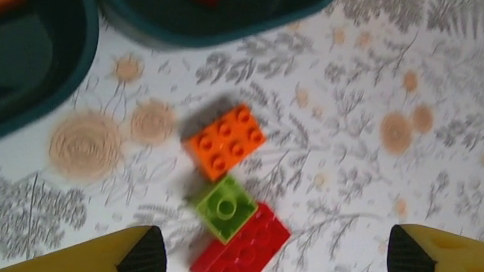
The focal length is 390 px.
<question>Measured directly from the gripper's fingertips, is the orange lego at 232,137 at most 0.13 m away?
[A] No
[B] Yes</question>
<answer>A</answer>
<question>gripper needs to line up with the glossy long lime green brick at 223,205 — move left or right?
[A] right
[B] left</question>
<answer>B</answer>
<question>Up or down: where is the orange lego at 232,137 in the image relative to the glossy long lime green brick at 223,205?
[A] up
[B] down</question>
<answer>A</answer>
